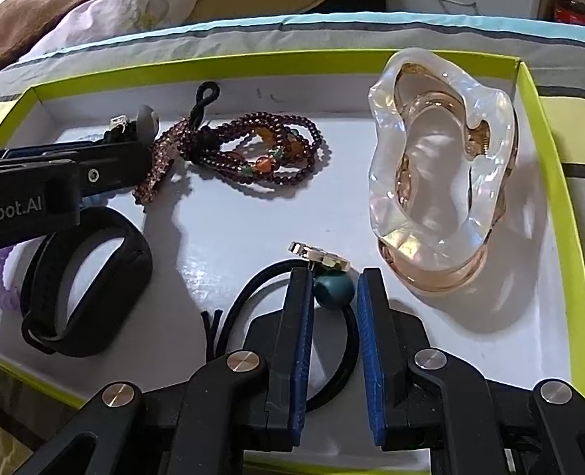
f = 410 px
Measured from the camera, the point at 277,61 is 16.8 cm away.
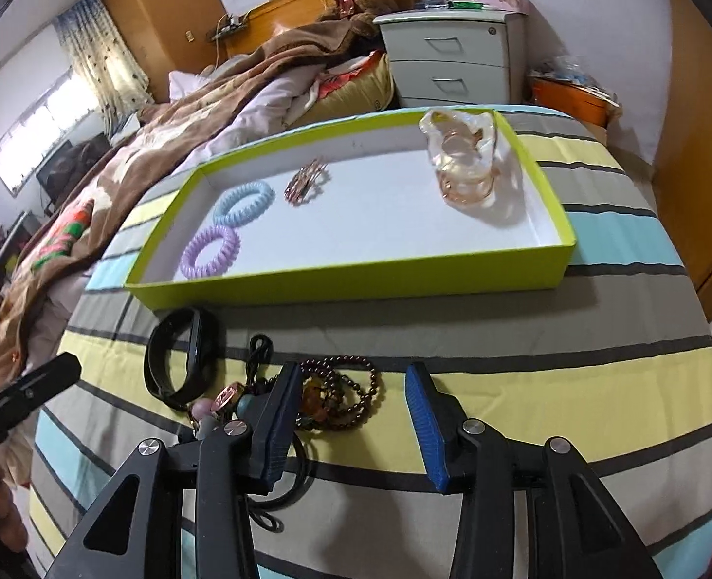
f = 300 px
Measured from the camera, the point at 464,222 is 16.7 cm away.
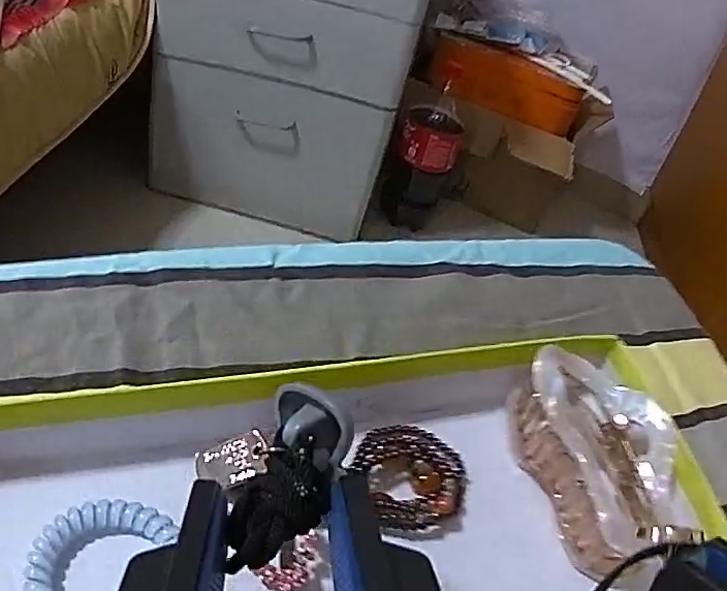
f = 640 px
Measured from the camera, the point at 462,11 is 115.2 cm away.
